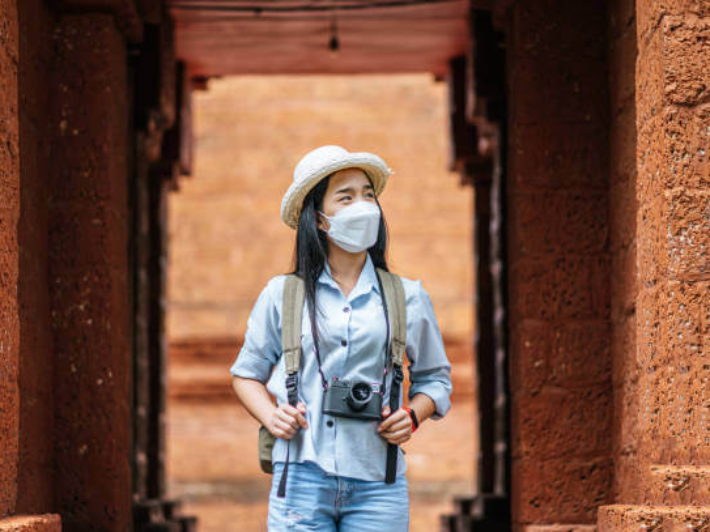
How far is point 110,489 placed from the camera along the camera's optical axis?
11305mm

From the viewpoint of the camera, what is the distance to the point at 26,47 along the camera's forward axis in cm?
1084

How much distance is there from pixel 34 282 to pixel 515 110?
8.32 feet

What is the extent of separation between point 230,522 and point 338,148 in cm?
1930

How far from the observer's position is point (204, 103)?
42.4 meters

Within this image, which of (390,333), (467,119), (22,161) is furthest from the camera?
(467,119)

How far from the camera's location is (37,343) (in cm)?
1097

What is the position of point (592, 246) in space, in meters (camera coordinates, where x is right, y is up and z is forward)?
(1.14, 0.09, 11.39)

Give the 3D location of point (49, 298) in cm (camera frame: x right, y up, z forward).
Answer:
(-147, -16, 1145)

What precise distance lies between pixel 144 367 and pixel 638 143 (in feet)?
31.2

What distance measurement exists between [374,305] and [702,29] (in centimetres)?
148

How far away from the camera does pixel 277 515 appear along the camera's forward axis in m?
7.30

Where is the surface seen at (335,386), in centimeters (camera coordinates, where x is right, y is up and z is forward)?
(-6, -37, 735)

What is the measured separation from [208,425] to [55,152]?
81.0ft

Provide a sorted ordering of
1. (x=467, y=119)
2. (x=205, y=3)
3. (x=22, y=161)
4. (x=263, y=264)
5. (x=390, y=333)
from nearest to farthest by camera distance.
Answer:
(x=390, y=333), (x=22, y=161), (x=205, y=3), (x=467, y=119), (x=263, y=264)

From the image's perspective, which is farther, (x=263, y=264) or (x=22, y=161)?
(x=263, y=264)

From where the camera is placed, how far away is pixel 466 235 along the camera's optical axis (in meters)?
41.7

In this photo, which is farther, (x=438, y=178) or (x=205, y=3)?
(x=438, y=178)

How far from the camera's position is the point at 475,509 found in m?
18.3

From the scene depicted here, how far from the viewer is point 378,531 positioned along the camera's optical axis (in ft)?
23.8

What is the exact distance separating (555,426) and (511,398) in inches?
23.8

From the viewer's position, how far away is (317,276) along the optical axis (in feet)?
25.6
